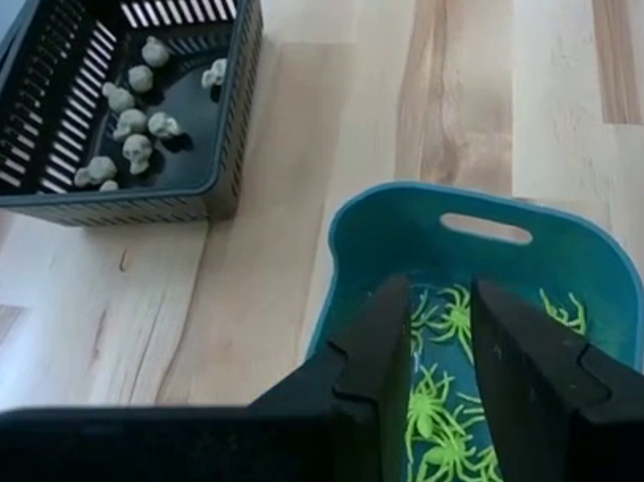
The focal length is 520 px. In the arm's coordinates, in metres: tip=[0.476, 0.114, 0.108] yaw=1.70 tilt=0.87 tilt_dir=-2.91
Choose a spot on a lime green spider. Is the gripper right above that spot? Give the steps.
Lime green spider: at (430, 419)
Going straight down, the gripper lands at: (452, 390)
Offset right in the picture ≈ -0.008 m
Offset up in the picture ≈ -0.010 m
Picture right, in the arm's axes = (cos(yaw), sin(yaw)) = (cos(1.70), sin(1.70)) = (-0.129, 0.992)
Picture up, in the arm's axes = (-sin(yaw), cos(yaw)) = (-0.992, -0.129)
Move = offset right × picture right + offset up × picture up = -0.008 × (-0.129, 0.992) + (-0.010) × (-0.992, -0.129) = (0.011, -0.007) m
Goal = tip + move = (0.476, 0.114) + (0.011, -0.007) = (0.487, 0.107) m
Distance to move = √(0.011² + (-0.007)²) = 0.013 m
Lined up (within 0.02 m)? 0.013 < 0.02, so yes
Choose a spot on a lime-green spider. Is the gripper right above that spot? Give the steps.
Lime-green spider: at (451, 325)
Going straight down, the gripper lands at: (452, 390)
Offset right in the picture ≈ 0.001 m
Offset up in the picture ≈ 0.025 m
Picture right, in the arm's axes = (cos(yaw), sin(yaw)) = (cos(1.70), sin(1.70)) = (-0.129, 0.992)
Picture up, in the arm's axes = (-sin(yaw), cos(yaw)) = (-0.992, -0.129)
Move = offset right × picture right + offset up × picture up = 0.001 × (-0.129, 0.992) + 0.025 × (-0.992, -0.129) = (-0.025, -0.002) m
Goal = tip + move = (0.476, 0.114) + (-0.025, -0.002) = (0.451, 0.112) m
Distance to move = √((-0.025)² + (-0.002)²) = 0.025 m
Lined up (within 0.02 m)? 0.025 ≥ 0.02, so no
